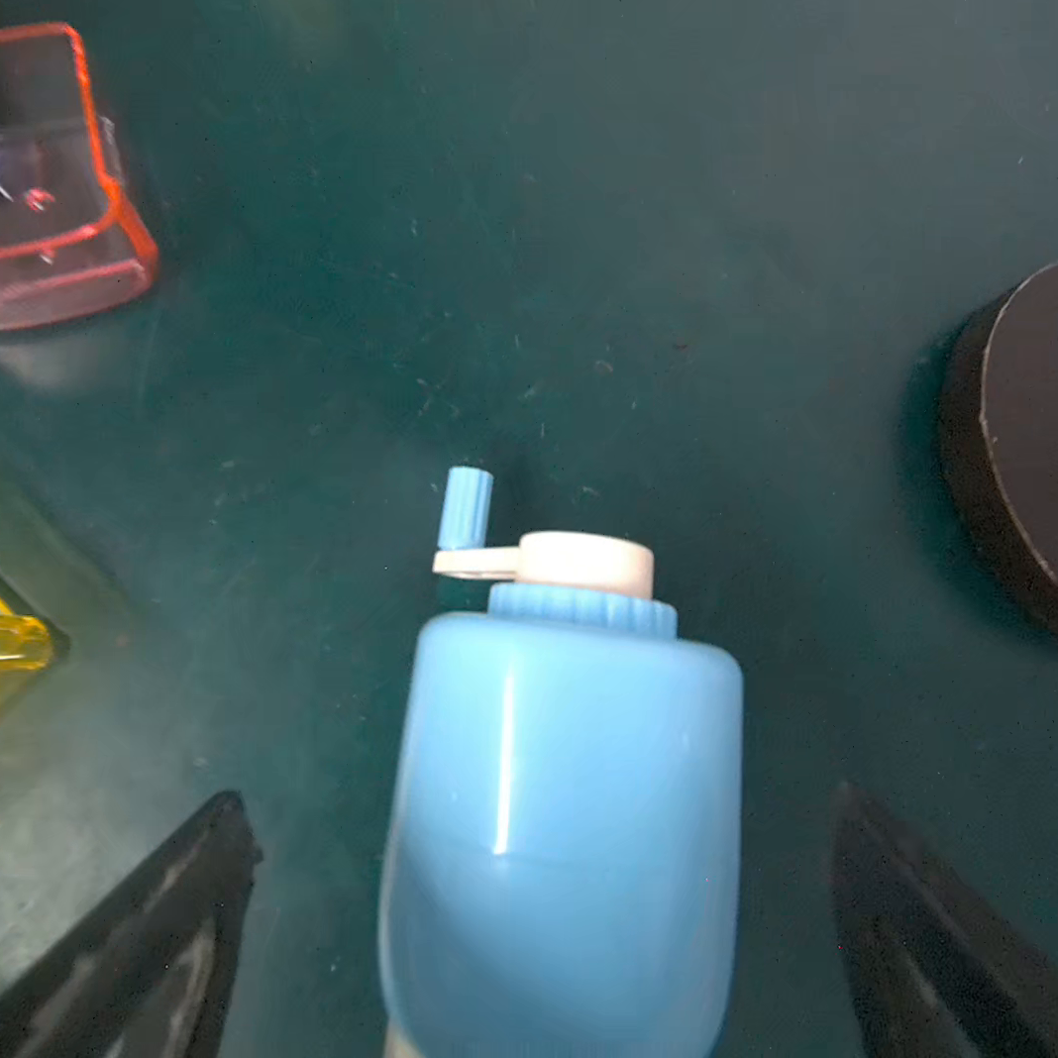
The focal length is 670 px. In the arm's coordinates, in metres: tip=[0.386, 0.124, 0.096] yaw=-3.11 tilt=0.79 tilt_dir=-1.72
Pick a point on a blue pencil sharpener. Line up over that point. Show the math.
Blue pencil sharpener: pixel (569, 795)
Where the gripper would land: (533, 830)
Error right in the image ≈ 0.005 m
Error up in the image ≈ 0.005 m
Image right, in the arm's axes = (cos(yaw), sin(yaw)) = (cos(-3.11), sin(-3.11)) = (-1.000, -0.032)
Image up, in the arm's axes = (-sin(yaw), cos(yaw)) = (0.032, -1.000)
Move = error right × image right + error up × image up = 0.005 × (-1.000, -0.032) + 0.005 × (0.032, -1.000) = (-0.005, -0.005) m
Target = tip + move = (0.386, 0.124) + (-0.005, -0.005) = (0.381, 0.119) m
Length of the move = √((-0.005)² + (-0.005)²) = 0.007 m
Lined up before moving (within 0.02 m)? 0.007 < 0.02, so yes
